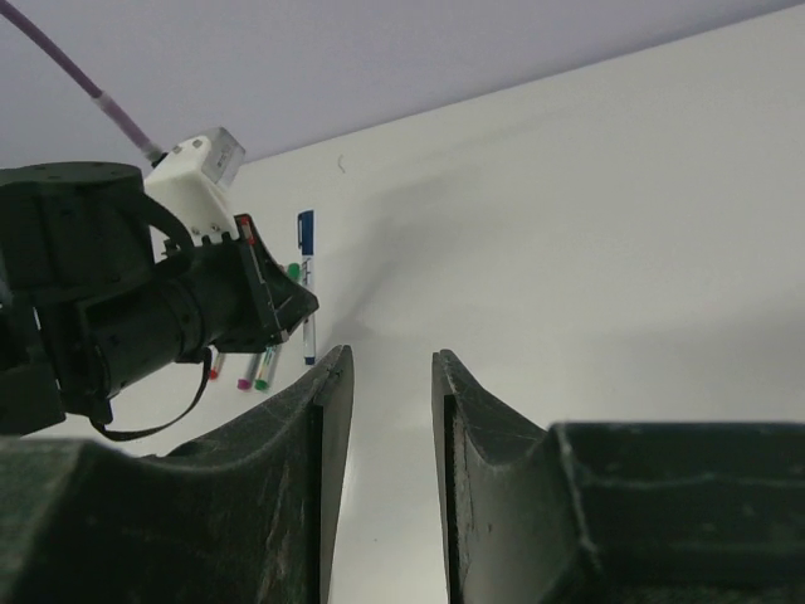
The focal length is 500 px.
Q1. Euclidean distance, fingertips → the pen near (x=244, y=384) in metres? Reply in plain English.
A1. Roughly 0.361 m.

